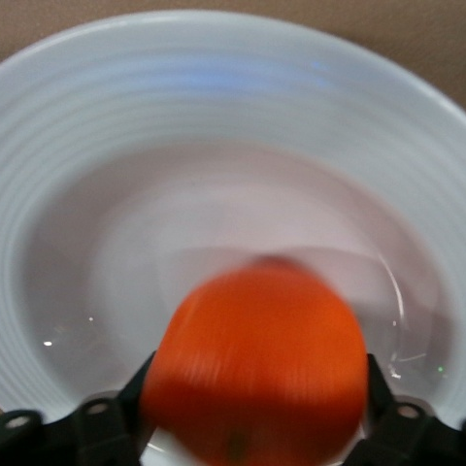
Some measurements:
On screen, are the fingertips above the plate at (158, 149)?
no
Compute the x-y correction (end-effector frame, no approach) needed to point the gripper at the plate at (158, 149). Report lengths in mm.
26mm left, then 92mm up
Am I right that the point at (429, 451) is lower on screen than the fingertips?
yes
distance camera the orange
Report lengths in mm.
roughly 107mm
